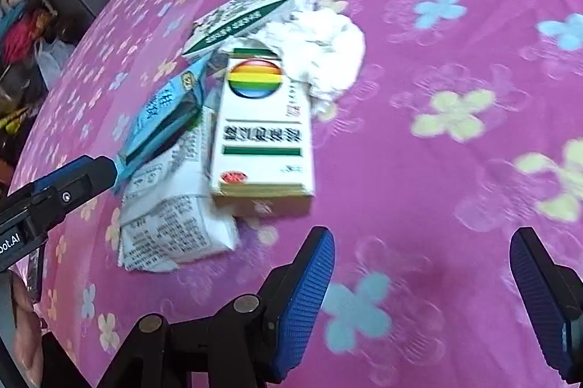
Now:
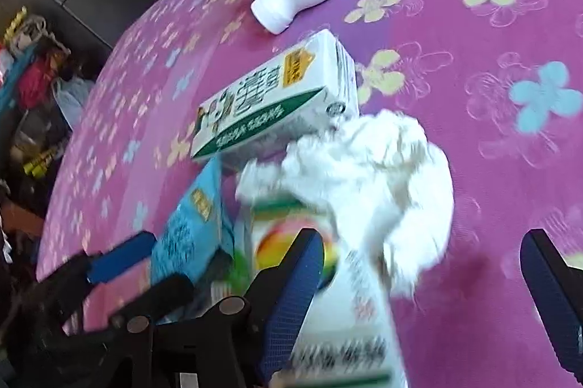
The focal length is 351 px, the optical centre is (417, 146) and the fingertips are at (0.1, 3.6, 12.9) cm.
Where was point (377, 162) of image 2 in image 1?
[318, 40]
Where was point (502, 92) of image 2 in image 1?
[410, 8]
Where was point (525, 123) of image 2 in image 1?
[421, 23]
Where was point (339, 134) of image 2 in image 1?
[296, 21]
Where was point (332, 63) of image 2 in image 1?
out of view
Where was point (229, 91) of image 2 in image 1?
[220, 9]
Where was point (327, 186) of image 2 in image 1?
[283, 42]
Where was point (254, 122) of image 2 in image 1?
[238, 23]
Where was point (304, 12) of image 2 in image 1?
out of view
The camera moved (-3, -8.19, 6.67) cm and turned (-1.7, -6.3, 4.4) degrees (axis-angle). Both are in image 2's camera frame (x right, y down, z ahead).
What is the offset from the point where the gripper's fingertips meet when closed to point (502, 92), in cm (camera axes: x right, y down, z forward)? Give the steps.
Same point in image 1: (410, 8)
Lens distortion: too large to triangulate
Estimated depth ~ 17.4 cm
Right of the camera ~ 4.4 cm
Down from the camera ~ -2.8 cm
From the fingertips = (right, down, depth) - fingertips = (4.4, -2.8, 17.4) - (0.1, 3.6, 12.9) = (4.3, -6.4, 4.5) cm
Between the fingers? no
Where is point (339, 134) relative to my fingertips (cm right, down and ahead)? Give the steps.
Same point in image 1: (296, 21)
Lens distortion: too large to triangulate
Estimated depth ~ 15.8 cm
Right of the camera = (x - centre x) * depth / focal length = (339 - 417) * 15.8 / 351 = -3.5 cm
Down from the camera = (y - centre y) * depth / focal length = (134 - 146) * 15.8 / 351 = -0.5 cm
From the fingertips = (right, down, depth) - fingertips = (-3.5, -0.5, 15.8) - (0.1, 3.6, 12.9) = (-3.6, -4.1, 2.9) cm
Between the fingers? no
